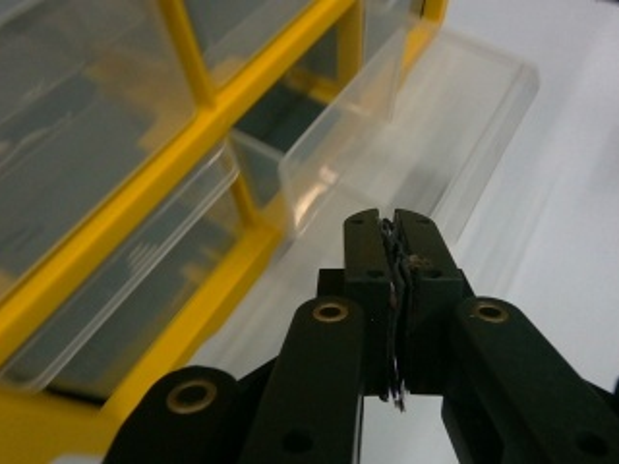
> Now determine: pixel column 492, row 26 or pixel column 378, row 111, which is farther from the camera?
Pixel column 492, row 26
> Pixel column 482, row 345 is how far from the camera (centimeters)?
6.4cm
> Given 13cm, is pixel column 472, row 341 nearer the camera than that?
Yes
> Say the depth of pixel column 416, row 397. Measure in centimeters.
22.4cm
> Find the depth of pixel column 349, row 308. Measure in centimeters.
7.3cm
